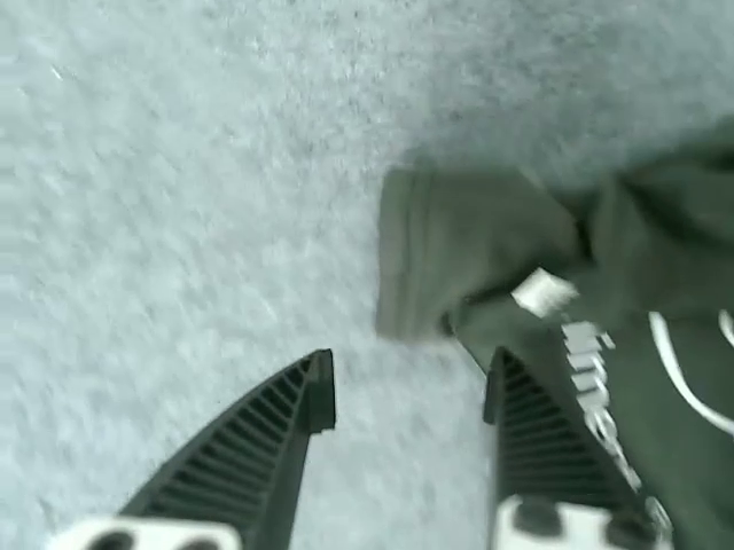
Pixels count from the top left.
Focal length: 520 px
Pixel x=624, y=516 and pixel x=379, y=509: which is further from the camera?

Pixel x=379, y=509.

Please tell me whether pixel x=687, y=480 or pixel x=541, y=532 is farther from the camera.

Pixel x=687, y=480.

How far away from the viewer does pixel x=307, y=315 sit? Roughly is fine.

9 in.

